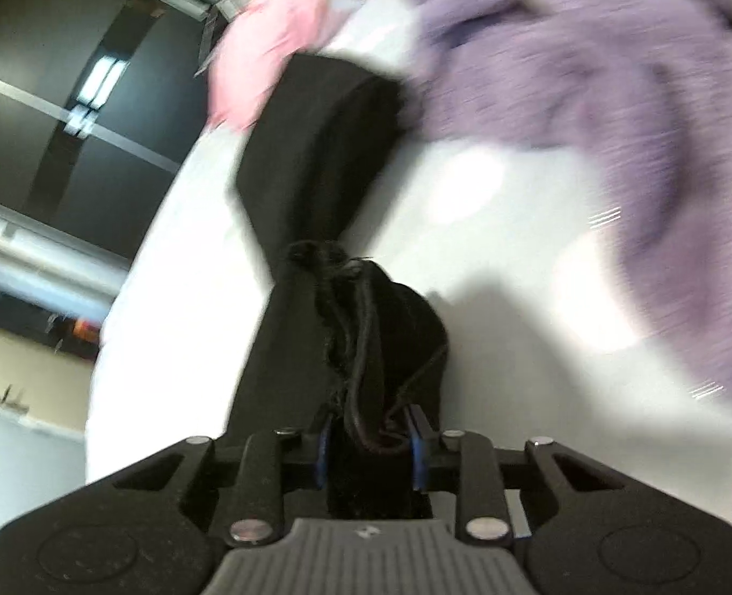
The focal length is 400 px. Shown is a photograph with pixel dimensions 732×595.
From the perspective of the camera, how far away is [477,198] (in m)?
0.298

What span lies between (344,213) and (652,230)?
27.8 cm

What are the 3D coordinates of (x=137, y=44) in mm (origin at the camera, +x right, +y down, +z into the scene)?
(-1348, -1518, 1747)

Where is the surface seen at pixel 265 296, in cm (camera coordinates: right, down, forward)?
(-12.5, -0.2, 49.1)

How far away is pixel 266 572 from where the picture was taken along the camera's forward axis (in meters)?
0.045

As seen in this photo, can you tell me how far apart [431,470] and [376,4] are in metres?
0.824

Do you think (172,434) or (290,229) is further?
(172,434)

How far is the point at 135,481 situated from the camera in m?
0.067

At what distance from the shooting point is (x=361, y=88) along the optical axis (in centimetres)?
32.3

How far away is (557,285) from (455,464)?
0.581ft

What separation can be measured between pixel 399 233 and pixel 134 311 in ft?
3.687

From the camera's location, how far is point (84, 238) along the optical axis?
2193mm

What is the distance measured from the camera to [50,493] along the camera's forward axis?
1528 millimetres

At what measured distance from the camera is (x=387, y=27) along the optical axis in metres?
0.546

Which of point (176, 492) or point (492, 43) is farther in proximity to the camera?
point (492, 43)

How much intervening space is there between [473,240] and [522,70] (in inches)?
5.27

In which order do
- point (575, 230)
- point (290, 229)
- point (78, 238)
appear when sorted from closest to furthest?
point (575, 230)
point (290, 229)
point (78, 238)

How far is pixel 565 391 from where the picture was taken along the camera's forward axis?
202 mm

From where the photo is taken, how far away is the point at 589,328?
203 mm

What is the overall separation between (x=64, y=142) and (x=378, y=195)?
8.270ft

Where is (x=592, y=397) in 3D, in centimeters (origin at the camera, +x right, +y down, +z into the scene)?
(12.3, 5.3, 18.9)

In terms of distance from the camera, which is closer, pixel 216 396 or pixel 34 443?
pixel 216 396

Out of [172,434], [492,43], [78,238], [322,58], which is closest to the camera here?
[492,43]
